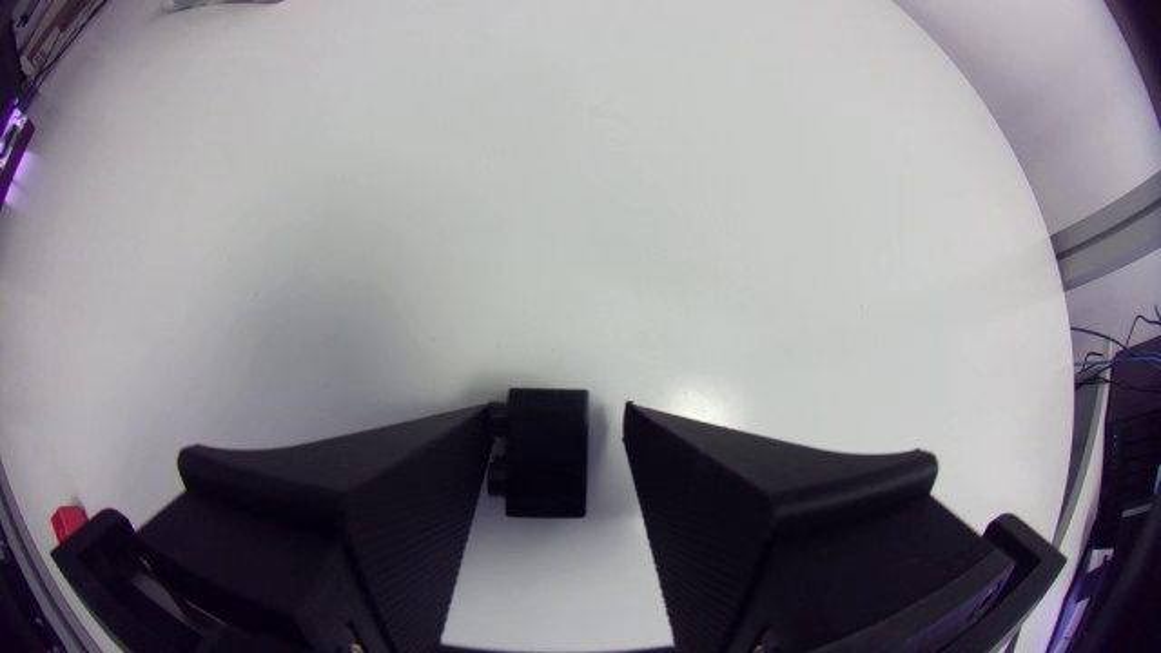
* **the dark block near (545, 456) physical width:** 22 mm.
* **the dark block near (545, 456) distance from viewpoint:** 107 mm.
